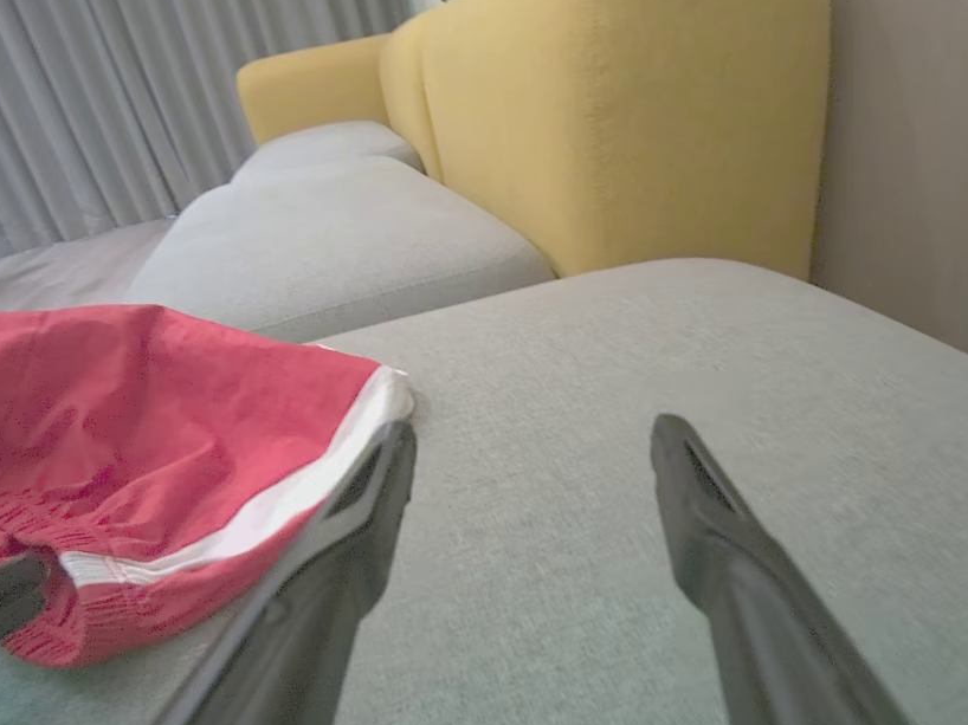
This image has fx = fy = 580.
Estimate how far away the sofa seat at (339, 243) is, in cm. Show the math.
Real size: about 48.8 cm
Edge pixels: (127, 297), (478, 208)
Size in pixels = sqrt((478 - 127)^2 + (297 - 208)^2) = 362 px
Distance = focal length * real size / size in pixels = 580 * 48.8 / 362 = 78.2 cm
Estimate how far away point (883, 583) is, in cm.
21.6
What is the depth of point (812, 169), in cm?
69.0
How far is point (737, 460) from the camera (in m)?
0.28
